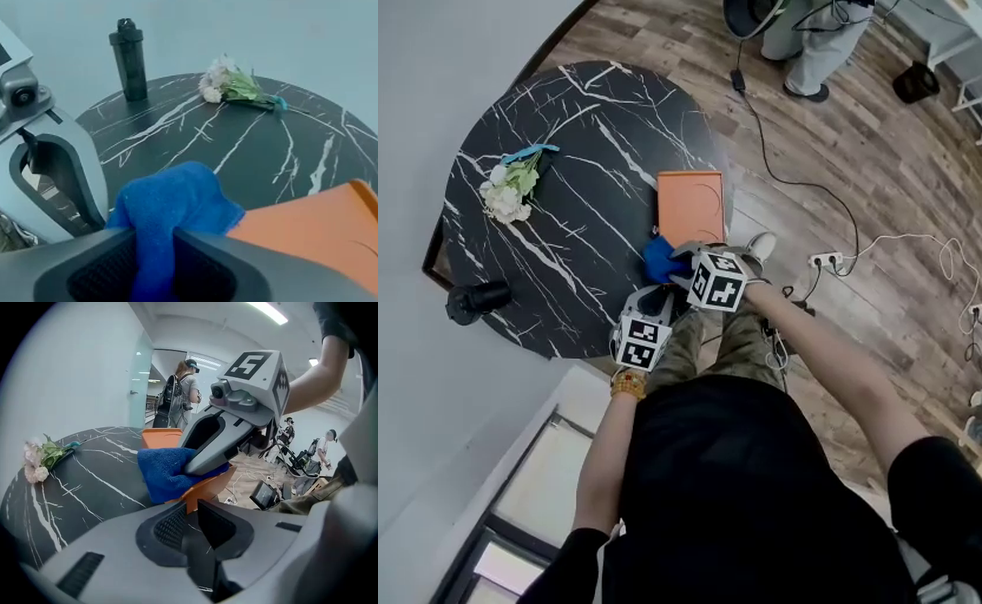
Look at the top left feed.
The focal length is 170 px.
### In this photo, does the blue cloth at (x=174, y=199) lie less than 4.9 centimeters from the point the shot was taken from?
nope

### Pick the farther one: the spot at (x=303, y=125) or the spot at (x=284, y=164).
the spot at (x=303, y=125)

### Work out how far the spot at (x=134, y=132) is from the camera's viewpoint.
34 centimeters

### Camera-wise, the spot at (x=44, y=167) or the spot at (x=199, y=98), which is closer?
the spot at (x=44, y=167)

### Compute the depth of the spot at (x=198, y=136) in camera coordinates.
33 centimeters

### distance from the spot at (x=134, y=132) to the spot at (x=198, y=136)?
13 centimeters

